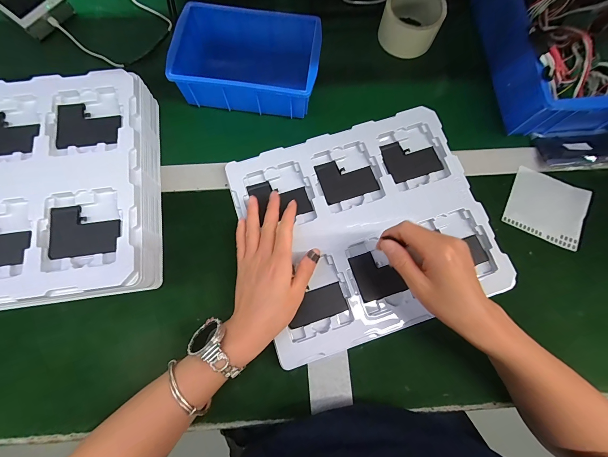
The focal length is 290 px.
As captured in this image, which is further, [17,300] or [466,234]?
[466,234]

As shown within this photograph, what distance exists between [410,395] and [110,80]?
54.6cm

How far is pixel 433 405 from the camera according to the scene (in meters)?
0.343

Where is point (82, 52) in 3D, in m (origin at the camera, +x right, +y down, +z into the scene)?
(-0.362, -0.287, 0.470)

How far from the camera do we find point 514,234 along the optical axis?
1.294 feet

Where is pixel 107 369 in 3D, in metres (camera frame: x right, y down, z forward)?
(-0.239, 0.172, 0.350)

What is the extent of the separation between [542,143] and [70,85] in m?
0.665

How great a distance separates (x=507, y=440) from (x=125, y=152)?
0.584 metres

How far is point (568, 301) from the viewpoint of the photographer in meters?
0.376

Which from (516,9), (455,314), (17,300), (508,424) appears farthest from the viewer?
(516,9)

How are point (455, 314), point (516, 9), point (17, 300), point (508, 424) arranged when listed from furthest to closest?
point (516, 9) → point (508, 424) → point (17, 300) → point (455, 314)

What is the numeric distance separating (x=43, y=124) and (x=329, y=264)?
1.310 feet

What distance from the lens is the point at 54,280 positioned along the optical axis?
1.029 feet

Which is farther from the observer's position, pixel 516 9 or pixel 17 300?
pixel 516 9

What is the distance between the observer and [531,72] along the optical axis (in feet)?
1.269

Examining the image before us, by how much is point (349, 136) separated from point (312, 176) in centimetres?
8.4

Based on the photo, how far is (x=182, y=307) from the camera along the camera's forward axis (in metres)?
0.367

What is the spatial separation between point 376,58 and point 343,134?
0.261 metres

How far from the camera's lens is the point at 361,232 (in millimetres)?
386

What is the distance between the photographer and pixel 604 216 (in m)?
0.393

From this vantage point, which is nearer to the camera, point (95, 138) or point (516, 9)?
point (95, 138)

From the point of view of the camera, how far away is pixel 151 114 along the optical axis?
16.18 inches

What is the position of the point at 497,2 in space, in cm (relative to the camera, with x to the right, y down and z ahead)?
(30.0, -35.0, 44.6)
